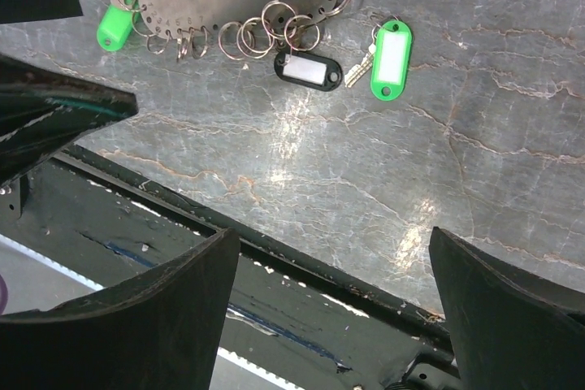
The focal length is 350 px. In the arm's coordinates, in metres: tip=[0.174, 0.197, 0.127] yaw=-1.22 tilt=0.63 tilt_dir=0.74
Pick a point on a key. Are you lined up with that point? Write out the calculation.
Key: pixel (360, 69)
Spot straight below the gripper: (376, 173)
Offset right in the image ≈ -0.012 m
Offset up in the image ≈ 0.072 m
Image right, in the arm's axes = (cos(yaw), sin(yaw)) = (cos(-1.22), sin(-1.22)) = (0.344, -0.939)
Image up, in the arm's axes = (-sin(yaw), cos(yaw)) = (0.939, 0.344)
Move = offset right · image right + offset up · image up = -0.012 · (0.344, -0.939) + 0.072 · (0.939, 0.344) = (0.063, 0.036) m
Target = tip + move = (0.174, 0.197) + (0.063, 0.036) = (0.237, 0.233) m
Distance to move = √(0.063² + 0.036²) = 0.073 m
Lined up (within 0.02 m)? 0.073 ≥ 0.02, so no
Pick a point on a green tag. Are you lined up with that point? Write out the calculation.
Green tag: pixel (393, 40)
Spot straight below the gripper: (376, 173)
Offset right in the image ≈ 0.010 m
Offset up in the image ≈ 0.089 m
Image right, in the arm's axes = (cos(yaw), sin(yaw)) = (cos(-1.22), sin(-1.22)) = (0.344, -0.939)
Image up, in the arm's axes = (-sin(yaw), cos(yaw)) = (0.939, 0.344)
Move = offset right · image right + offset up · image up = 0.010 · (0.344, -0.939) + 0.089 · (0.939, 0.344) = (0.087, 0.021) m
Target = tip + move = (0.174, 0.197) + (0.087, 0.021) = (0.261, 0.218) m
Distance to move = √(0.087² + 0.021²) = 0.089 m
Lined up (within 0.02 m)? 0.089 ≥ 0.02, so no
